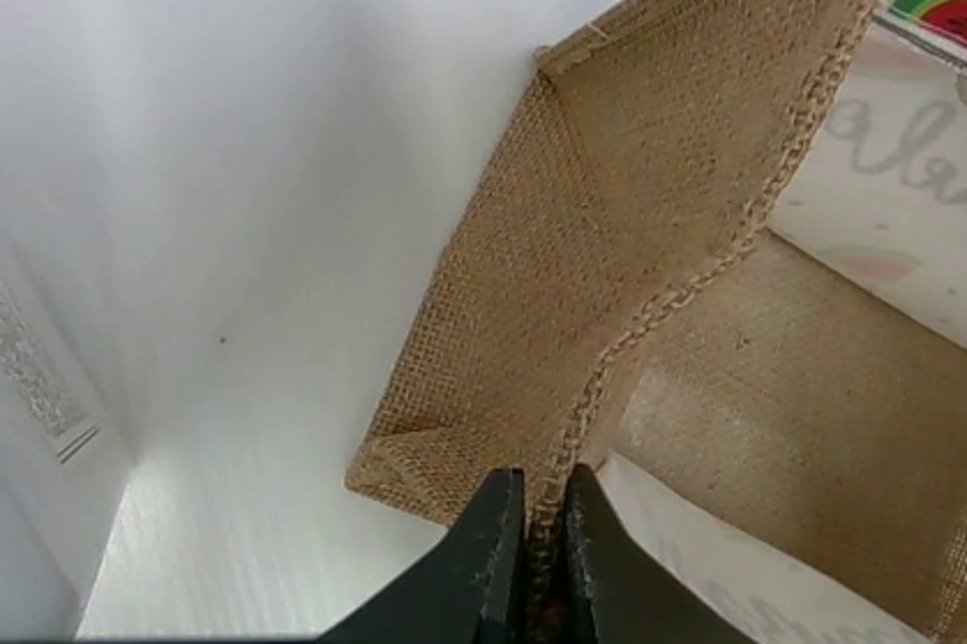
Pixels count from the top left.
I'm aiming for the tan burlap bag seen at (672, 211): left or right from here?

Right

